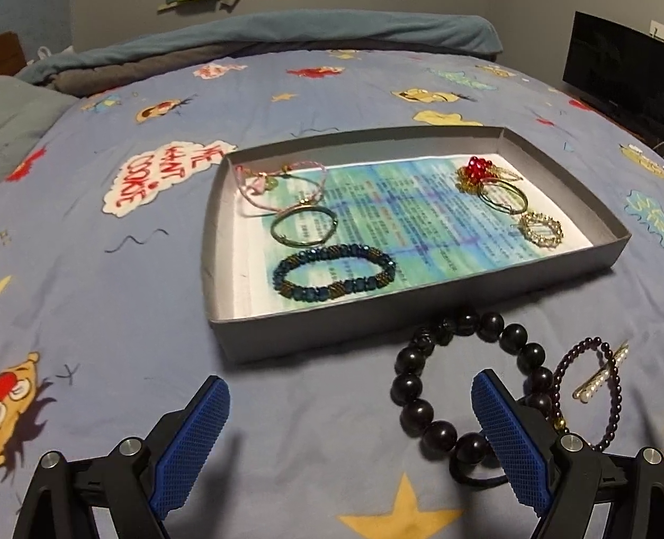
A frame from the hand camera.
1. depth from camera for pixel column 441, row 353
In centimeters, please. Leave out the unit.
15.8
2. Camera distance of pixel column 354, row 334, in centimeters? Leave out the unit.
16.0
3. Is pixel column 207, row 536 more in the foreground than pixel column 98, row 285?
Yes
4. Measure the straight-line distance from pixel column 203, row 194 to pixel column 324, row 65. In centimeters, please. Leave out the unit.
60.9
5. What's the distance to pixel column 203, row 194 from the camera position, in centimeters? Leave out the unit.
27.5
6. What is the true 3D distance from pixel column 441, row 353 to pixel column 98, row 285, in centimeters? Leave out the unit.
23.9
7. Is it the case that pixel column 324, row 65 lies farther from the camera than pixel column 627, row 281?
Yes
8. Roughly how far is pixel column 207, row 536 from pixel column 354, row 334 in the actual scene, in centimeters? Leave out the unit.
12.1
